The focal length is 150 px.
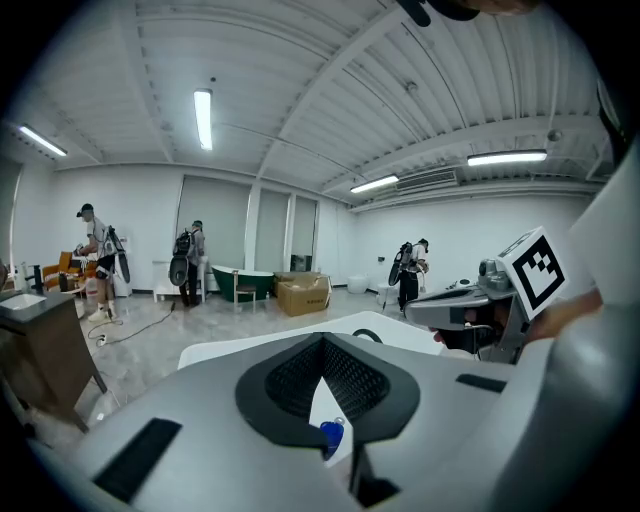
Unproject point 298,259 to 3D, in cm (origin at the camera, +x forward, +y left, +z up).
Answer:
(417.0, 59.6, -6.2)

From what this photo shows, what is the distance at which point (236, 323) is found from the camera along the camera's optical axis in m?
1.95

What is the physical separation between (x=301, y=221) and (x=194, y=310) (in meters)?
3.21

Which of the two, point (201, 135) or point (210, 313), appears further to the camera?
point (210, 313)

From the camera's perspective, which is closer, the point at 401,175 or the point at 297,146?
the point at 297,146

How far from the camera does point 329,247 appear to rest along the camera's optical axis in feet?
14.77

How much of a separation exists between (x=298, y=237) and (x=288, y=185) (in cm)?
141.8

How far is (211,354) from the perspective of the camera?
638mm

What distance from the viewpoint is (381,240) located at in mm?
4251

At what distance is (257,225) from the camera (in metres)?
3.51

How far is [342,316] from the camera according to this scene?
263.2 cm

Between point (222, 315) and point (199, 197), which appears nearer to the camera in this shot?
point (222, 315)

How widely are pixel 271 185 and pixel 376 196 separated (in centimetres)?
294.5

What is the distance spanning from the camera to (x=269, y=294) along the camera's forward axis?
3361mm

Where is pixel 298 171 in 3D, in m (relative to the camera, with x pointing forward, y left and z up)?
(3.262, 0.503, 2.019)

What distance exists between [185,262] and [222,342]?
2.04 m

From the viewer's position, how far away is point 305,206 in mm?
4117

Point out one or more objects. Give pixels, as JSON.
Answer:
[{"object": "blue cap", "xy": [331, 434]}]
